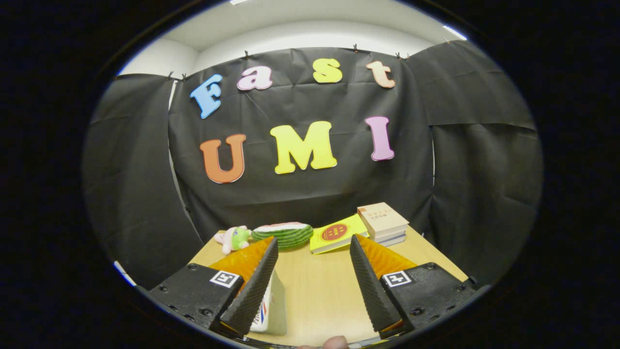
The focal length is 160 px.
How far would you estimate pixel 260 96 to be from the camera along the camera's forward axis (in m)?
0.86

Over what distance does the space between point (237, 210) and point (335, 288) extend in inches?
31.33

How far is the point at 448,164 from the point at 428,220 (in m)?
0.58

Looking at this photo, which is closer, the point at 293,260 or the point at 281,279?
the point at 281,279

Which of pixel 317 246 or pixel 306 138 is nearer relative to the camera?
pixel 317 246

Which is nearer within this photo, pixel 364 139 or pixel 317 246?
pixel 317 246

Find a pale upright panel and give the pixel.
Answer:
(273,305)

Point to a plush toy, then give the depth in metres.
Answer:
[233,238], 0.656 metres

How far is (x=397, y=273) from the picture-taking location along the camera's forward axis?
0.224 feet

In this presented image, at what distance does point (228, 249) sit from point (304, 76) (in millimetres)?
1254

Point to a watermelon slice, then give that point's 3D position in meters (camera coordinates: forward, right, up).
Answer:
(286,234), at (0.660, -0.129, -0.272)

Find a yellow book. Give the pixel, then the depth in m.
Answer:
(336, 233), 0.685 m

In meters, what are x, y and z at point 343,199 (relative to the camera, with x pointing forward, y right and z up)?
(0.958, 0.172, -0.135)

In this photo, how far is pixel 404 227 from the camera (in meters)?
0.59

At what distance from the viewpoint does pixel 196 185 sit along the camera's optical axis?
89.5cm

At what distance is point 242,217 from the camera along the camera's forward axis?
3.094 ft

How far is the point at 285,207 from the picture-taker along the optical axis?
37.07 inches

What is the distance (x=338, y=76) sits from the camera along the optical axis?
33.56 inches

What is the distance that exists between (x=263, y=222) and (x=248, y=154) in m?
0.50

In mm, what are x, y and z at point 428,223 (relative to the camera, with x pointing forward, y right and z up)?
(1079, 991, -424)

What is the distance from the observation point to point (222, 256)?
2.055 ft
